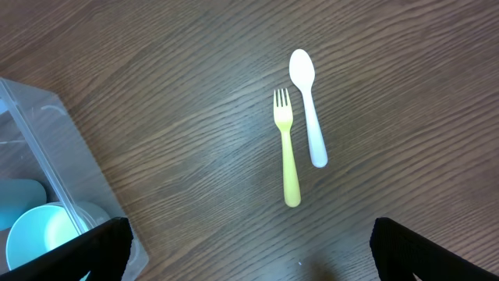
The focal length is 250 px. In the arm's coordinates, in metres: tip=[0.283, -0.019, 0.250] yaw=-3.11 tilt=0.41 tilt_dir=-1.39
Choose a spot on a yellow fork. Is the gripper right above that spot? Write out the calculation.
Yellow fork: pixel (283, 112)
Spot straight below the gripper: (260, 160)
Offset right in the image ≈ 0.032 m
Offset up in the image ≈ 0.067 m
Image right, in the arm's axes = (cos(yaw), sin(yaw)) = (cos(-3.11), sin(-3.11)) = (-1.000, -0.032)
Image up, in the arm's axes = (-sin(yaw), cos(yaw)) = (0.032, -1.000)
Move = offset right × image right + offset up × image up = 0.032 × (-1.000, -0.032) + 0.067 × (0.032, -1.000) = (-0.030, -0.068) m
Target = tip + move = (0.283, -0.019) + (-0.030, -0.068) = (0.253, -0.087) m
Length of the move = √((-0.030)² + (-0.068)²) = 0.074 m
Lined up (within 0.02 m)? 0.074 ≥ 0.02, so no
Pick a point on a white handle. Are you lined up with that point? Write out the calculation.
White handle: pixel (316, 140)
Spot straight below the gripper: (260, 160)
Offset right in the image ≈ 0.076 m
Offset up in the image ≈ 0.028 m
Image right, in the arm's axes = (cos(yaw), sin(yaw)) = (cos(-3.11), sin(-3.11)) = (-1.000, -0.032)
Image up, in the arm's axes = (-sin(yaw), cos(yaw)) = (0.032, -1.000)
Move = offset right × image right + offset up × image up = 0.076 × (-1.000, -0.032) + 0.028 × (0.032, -1.000) = (-0.075, -0.030) m
Target = tip + move = (0.283, -0.019) + (-0.075, -0.030) = (0.208, -0.049) m
Length of the move = √((-0.075)² + (-0.030)²) = 0.081 m
Lined up (within 0.02 m)? 0.081 ≥ 0.02, so no
